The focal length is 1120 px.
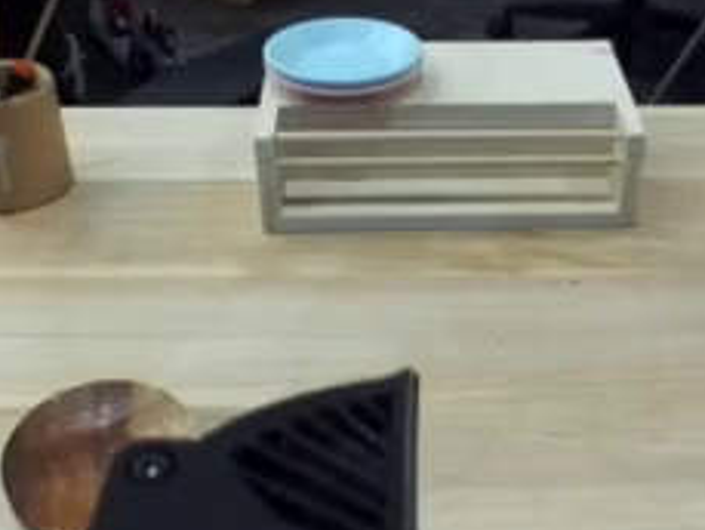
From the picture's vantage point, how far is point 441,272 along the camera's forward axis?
1.703ft

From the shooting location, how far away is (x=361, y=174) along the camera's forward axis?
0.55 metres

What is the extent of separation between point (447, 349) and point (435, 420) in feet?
0.15

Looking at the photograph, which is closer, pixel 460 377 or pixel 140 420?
pixel 140 420

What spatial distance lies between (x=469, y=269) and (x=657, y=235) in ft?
0.32

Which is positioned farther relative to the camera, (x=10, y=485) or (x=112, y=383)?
(x=112, y=383)

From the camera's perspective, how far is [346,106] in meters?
0.55

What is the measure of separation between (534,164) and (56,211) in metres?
0.24

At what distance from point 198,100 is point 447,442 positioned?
67.8cm

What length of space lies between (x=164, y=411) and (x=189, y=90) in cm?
66.8

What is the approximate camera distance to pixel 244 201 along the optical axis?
0.58 m

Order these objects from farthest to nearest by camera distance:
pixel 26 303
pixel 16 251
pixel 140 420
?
pixel 16 251 → pixel 26 303 → pixel 140 420

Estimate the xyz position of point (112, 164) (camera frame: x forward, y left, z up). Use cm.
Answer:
(61.8, 12.9, 5.4)

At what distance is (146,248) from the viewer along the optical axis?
54.5 centimetres

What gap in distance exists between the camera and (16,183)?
1.874 ft

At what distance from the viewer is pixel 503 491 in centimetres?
40.1

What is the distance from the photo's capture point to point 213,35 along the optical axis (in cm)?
300.0

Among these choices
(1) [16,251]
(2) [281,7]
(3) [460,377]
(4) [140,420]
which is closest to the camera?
(4) [140,420]

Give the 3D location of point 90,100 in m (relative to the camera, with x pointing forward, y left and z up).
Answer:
(1.155, 0.262, 0.165)

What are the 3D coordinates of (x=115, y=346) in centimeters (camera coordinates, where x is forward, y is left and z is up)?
(48.1, 10.0, -3.5)

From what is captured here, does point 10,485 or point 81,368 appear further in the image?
point 81,368

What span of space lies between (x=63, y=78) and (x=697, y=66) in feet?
6.64

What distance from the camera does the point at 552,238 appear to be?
0.54m
